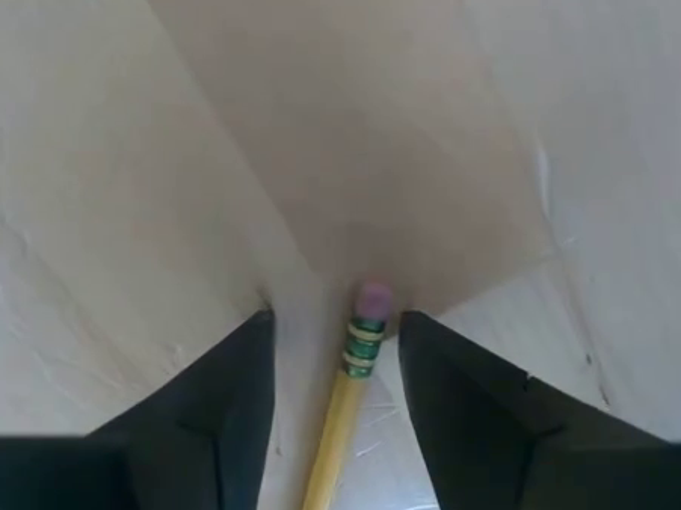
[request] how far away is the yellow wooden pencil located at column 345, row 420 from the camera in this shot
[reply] 0.111 m
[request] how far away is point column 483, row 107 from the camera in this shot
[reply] 0.093 m
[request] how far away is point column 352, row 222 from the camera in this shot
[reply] 0.098 m
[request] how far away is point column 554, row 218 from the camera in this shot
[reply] 0.103 m
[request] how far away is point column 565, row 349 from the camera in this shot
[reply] 0.116 m
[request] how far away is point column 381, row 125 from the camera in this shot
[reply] 0.092 m
